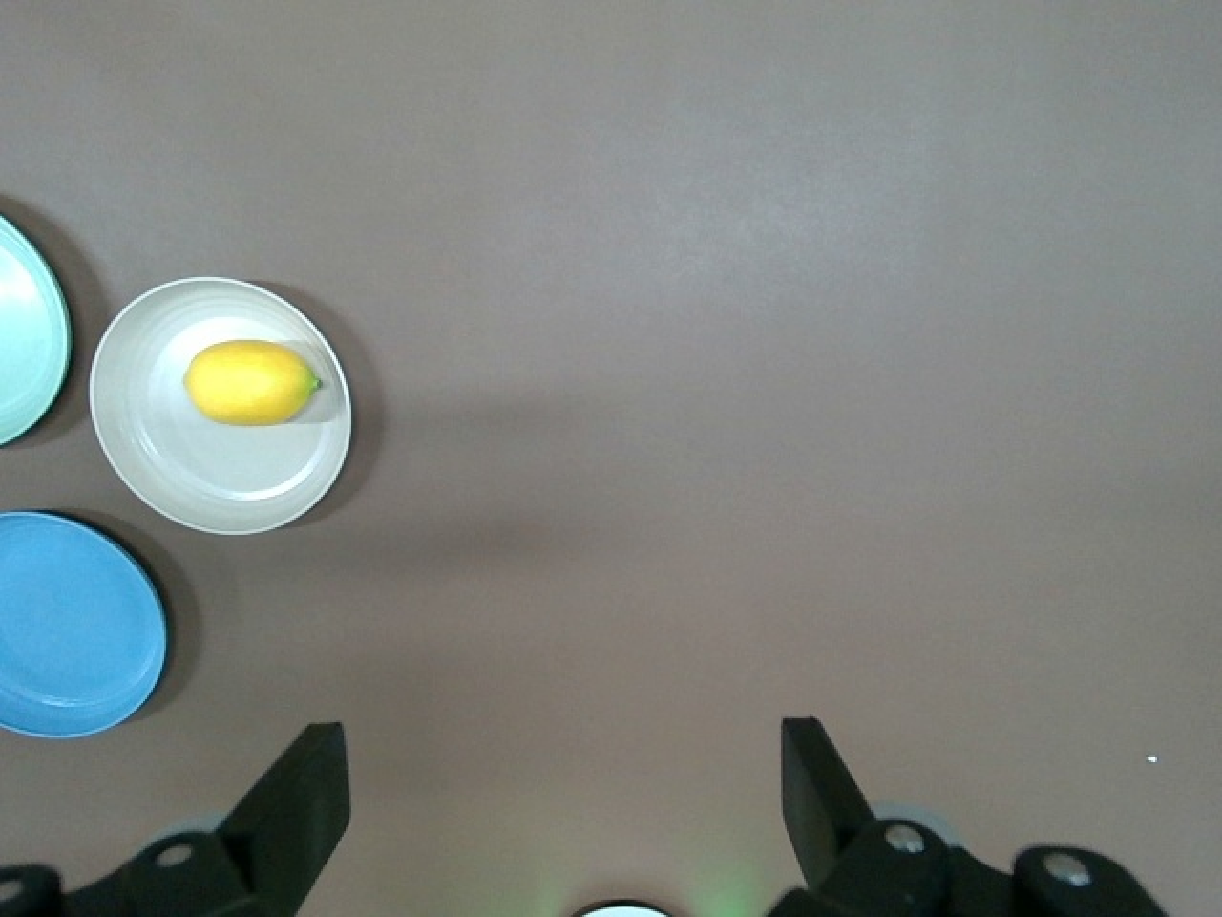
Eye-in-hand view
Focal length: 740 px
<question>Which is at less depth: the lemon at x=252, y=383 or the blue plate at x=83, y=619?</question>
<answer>lemon</answer>
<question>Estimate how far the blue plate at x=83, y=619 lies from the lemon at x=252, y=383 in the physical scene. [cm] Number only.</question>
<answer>29</answer>
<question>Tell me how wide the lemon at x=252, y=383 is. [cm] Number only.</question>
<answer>6</answer>
